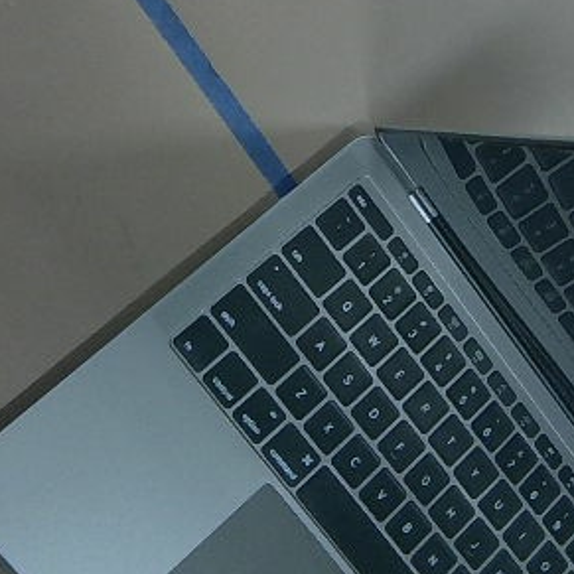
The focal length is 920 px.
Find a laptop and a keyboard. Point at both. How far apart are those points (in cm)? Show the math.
Laptop: at (466, 385), depth: about 40.3 cm
Keyboard: at (338, 359), depth: about 38.4 cm
Gap in the image plane: about 5.8 cm
Depth gap = 40.3 - 38.4 = 1.9 cm
Distance = sqrt(gap in the image plane^2 + depth gap^2) = sqrt(5.8^2 + 1.9^2) = 6.1 cm
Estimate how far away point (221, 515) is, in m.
0.365
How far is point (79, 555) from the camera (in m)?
0.347
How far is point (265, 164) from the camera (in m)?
0.383
